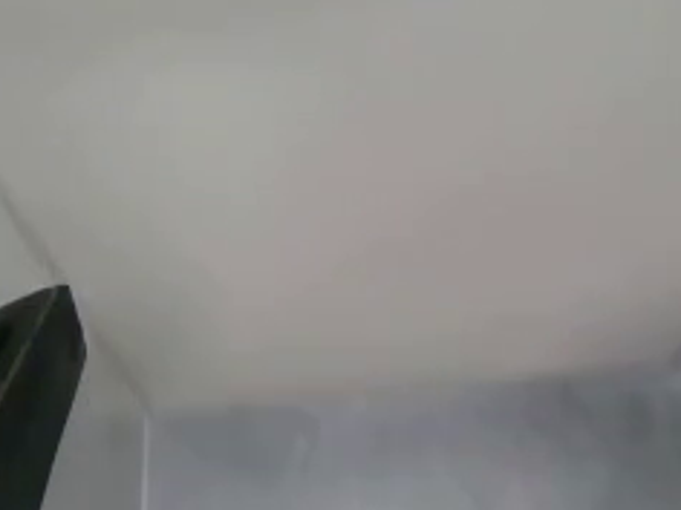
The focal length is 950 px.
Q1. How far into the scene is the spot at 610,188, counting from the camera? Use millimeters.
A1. 459

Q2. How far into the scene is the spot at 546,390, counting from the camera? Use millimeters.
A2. 778

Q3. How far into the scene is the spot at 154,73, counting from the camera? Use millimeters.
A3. 367

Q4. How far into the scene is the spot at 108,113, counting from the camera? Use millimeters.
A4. 383

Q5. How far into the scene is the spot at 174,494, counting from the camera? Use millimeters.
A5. 744

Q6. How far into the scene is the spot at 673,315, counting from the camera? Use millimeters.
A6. 581

